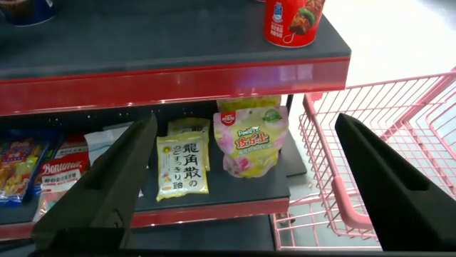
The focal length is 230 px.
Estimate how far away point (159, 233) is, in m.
0.933
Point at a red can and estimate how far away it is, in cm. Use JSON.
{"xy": [292, 21], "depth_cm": 26.7}
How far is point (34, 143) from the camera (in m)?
0.679
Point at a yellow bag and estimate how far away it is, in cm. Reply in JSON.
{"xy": [184, 168], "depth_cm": 65.0}
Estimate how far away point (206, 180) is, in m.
0.648
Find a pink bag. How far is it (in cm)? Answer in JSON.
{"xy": [251, 143], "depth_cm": 55.9}
